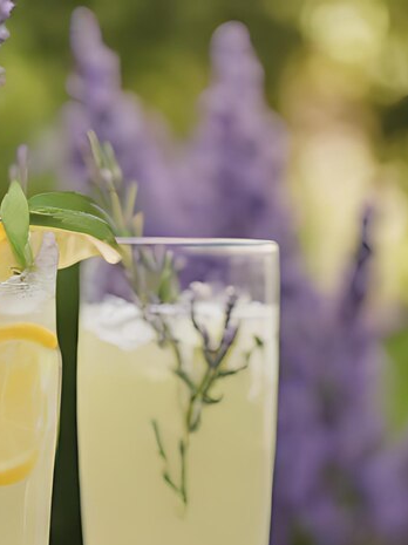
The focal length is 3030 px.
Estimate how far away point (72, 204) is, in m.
0.983
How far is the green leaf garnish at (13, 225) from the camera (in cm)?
95.8
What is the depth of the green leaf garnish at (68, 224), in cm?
97.9
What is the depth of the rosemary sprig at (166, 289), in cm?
104.2
